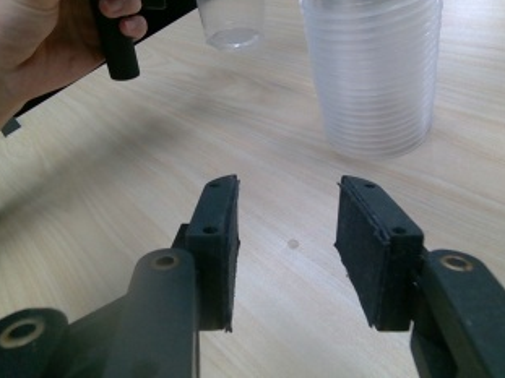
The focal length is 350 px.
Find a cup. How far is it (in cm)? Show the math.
Location: (231, 7)
Edge pixels: (202, 19), (263, 19)
Size in pixels = 263 - 202 = 61 px
Actual size ≈ 4.7 cm
Distance = focal length × actual size / size in pixels = 350 × 4.7 / 61 = 27.0 cm
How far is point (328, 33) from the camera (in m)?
0.18
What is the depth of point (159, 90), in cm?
37.5
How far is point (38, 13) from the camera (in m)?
0.22
